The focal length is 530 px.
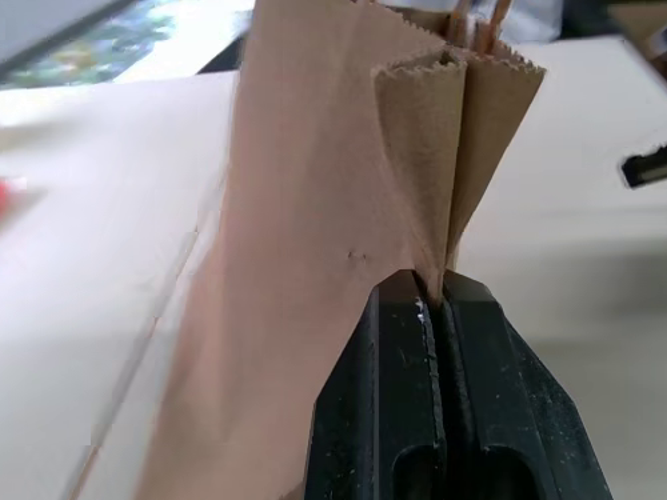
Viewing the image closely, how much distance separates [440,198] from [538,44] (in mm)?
645

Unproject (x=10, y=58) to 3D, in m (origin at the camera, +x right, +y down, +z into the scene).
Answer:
(-0.548, -0.327, 0.924)

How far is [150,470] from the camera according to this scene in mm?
245

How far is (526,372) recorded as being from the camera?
0.219 ft

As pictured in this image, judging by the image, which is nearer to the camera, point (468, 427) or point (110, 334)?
point (468, 427)

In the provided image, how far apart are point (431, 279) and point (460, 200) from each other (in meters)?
0.013

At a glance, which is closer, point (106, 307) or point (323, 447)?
point (323, 447)

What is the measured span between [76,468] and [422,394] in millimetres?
247

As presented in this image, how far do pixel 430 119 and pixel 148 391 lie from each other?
0.252 meters

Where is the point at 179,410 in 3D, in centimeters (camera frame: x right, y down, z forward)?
(-7.5, 7.9, 26.3)

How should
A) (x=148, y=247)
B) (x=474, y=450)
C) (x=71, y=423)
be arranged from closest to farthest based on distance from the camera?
(x=474, y=450)
(x=71, y=423)
(x=148, y=247)

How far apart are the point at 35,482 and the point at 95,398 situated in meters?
0.046

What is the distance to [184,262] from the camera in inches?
14.06

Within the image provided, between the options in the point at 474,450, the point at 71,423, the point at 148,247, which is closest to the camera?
the point at 474,450

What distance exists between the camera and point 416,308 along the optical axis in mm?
74

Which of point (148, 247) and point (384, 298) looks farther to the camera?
point (148, 247)

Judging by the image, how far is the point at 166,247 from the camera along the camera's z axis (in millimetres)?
373

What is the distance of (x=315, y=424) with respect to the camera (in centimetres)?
6.2

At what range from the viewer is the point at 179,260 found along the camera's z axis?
0.359 metres

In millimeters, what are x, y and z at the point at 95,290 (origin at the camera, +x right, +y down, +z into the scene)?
(-153, 26, 349)

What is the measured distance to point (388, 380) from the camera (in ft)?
0.209

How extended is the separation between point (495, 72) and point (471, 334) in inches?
1.40

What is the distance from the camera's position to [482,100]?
0.072m
